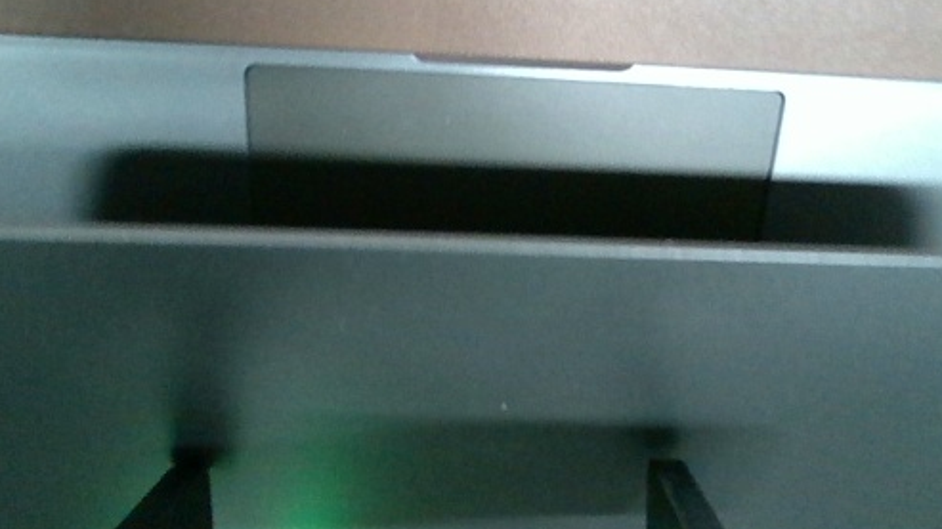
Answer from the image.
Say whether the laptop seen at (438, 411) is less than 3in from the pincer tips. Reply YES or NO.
YES
